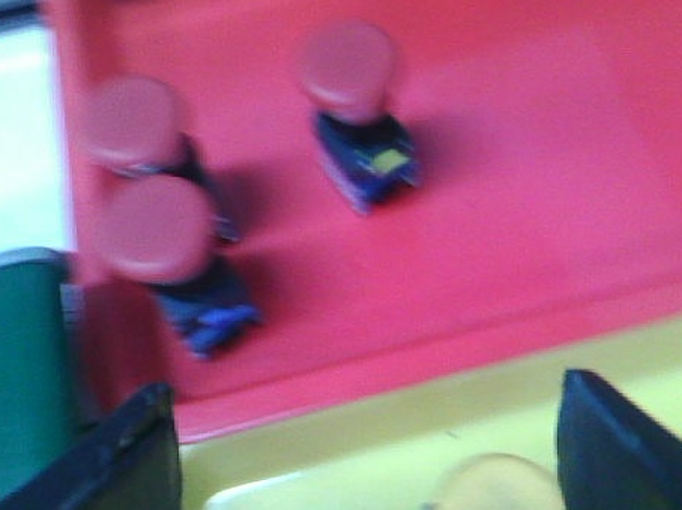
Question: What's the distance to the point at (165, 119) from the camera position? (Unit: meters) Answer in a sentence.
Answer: The point at (165, 119) lies at roughly 0.256 meters from the camera.

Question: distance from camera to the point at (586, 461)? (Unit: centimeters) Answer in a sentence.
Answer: Along the camera's viewing axis, the point at (586, 461) is 10.1 centimeters out.

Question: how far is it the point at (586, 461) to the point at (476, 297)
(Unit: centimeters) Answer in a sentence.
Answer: Between the point at (586, 461) and the point at (476, 297), the distance is 19.9 centimeters.

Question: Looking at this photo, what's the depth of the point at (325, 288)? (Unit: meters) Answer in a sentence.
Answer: Looking through the camera, the point at (325, 288) is about 0.306 meters away.

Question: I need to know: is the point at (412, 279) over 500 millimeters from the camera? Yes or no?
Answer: no

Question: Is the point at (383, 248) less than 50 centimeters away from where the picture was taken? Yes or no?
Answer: yes

